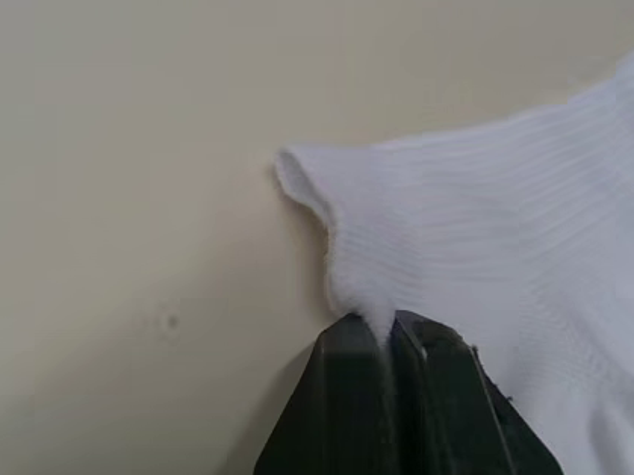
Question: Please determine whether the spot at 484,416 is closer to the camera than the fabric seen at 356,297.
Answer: yes

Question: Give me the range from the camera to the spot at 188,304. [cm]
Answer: roughly 10.2 cm

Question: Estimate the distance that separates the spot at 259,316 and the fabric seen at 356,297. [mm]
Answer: roughly 20 mm

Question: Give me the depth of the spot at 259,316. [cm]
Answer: roughly 10.5 cm

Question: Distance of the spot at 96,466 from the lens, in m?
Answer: roughly 0.088 m

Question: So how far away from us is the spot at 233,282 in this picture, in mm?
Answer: roughly 107 mm

